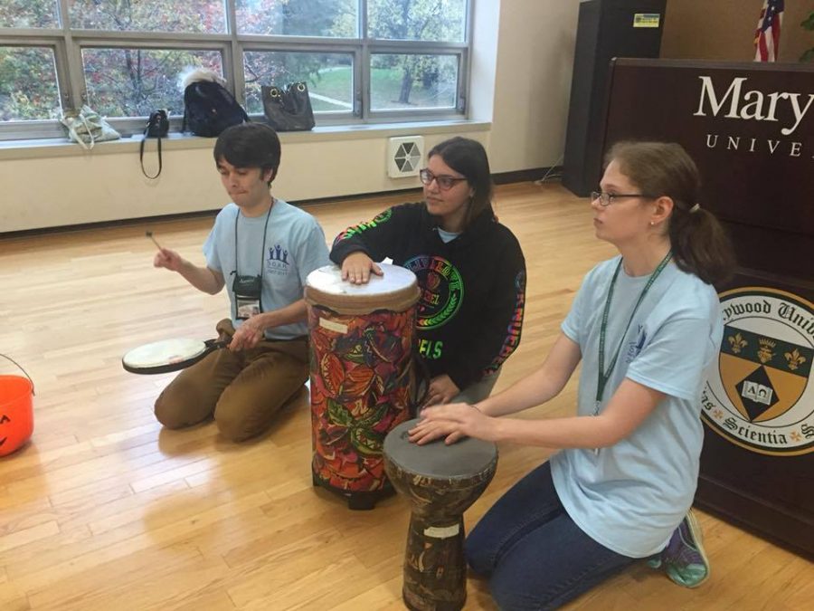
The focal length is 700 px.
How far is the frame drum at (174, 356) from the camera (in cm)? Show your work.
Endpoints: (121, 363), (227, 342)
Actual size ~ 31.2 cm
Apparent size = sqrt((227 - 121)**2 + (363 - 342)**2) = 108 px
Depth = focal length * actual size / apparent size = 700 * 31.2 / 108 = 202.2 cm
